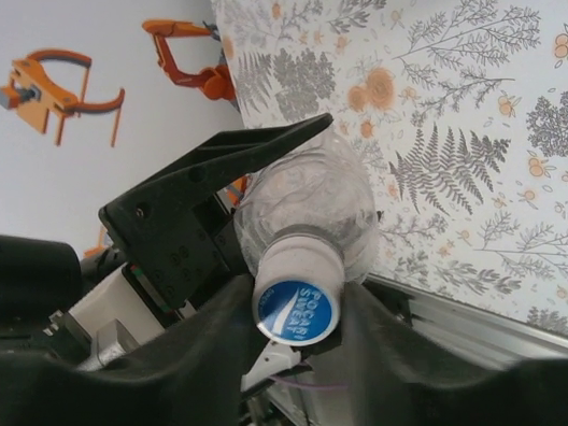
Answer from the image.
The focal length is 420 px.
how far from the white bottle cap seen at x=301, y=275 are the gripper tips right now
About 0.018 metres from the white bottle cap seen at x=301, y=275.

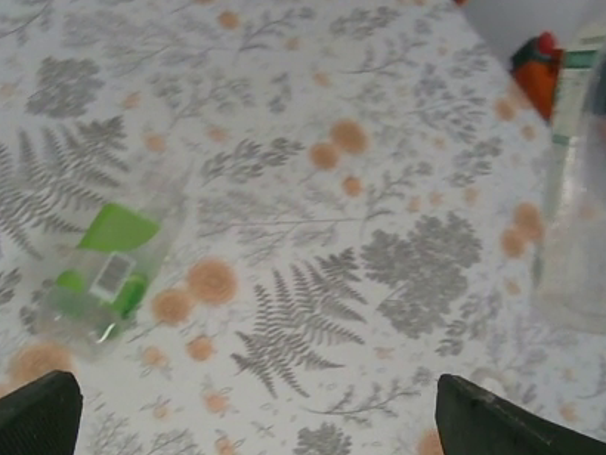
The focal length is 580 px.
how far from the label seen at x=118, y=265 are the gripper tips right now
About 0.257 metres from the label seen at x=118, y=265.

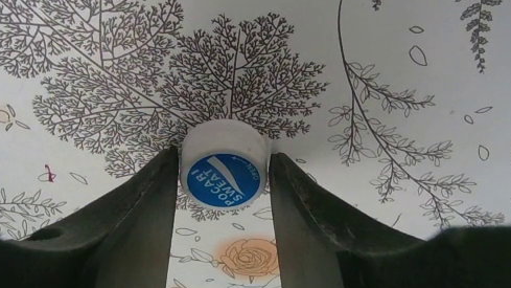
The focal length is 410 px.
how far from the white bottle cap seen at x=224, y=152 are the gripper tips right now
About 0.018 metres from the white bottle cap seen at x=224, y=152.

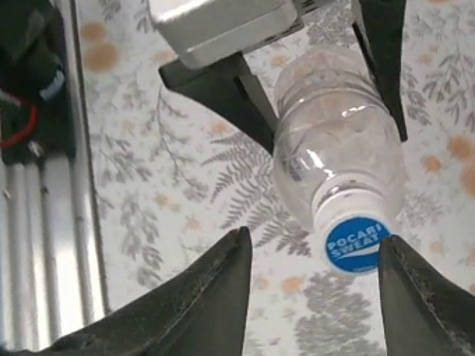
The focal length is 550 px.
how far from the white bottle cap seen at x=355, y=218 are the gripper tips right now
About 0.046 metres from the white bottle cap seen at x=355, y=218.

